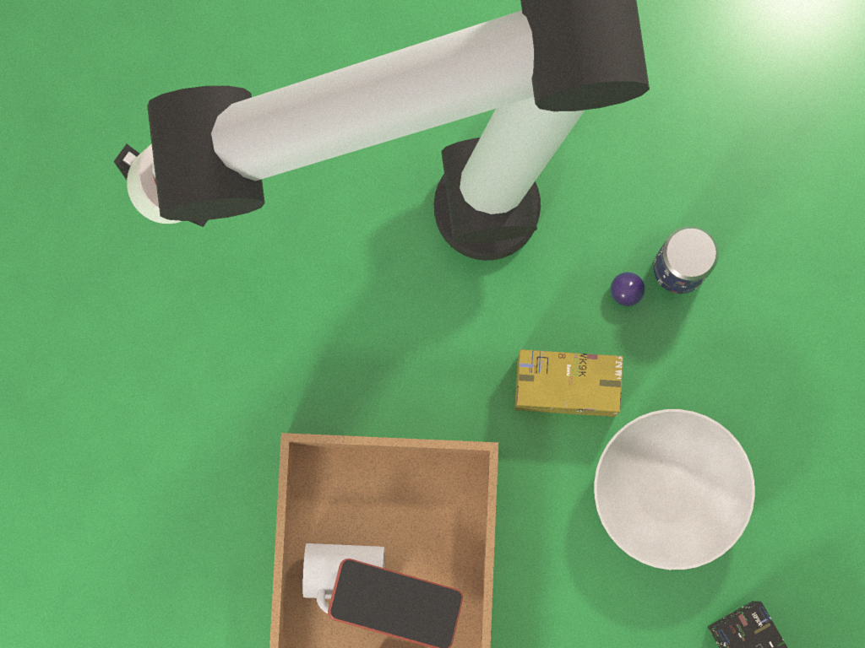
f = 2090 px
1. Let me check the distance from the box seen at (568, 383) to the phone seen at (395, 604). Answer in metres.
Around 0.34 meters.
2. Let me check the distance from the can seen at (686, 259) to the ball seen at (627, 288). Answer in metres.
Around 0.10 meters.
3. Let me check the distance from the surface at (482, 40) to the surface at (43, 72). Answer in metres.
Around 0.96 meters.
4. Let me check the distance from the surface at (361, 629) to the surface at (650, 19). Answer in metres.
Around 0.84 meters.
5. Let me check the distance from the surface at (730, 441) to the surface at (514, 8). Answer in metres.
Around 0.61 meters.
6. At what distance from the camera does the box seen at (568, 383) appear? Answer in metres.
That's 2.51 meters.
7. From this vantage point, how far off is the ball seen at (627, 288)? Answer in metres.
2.55 meters, roughly.
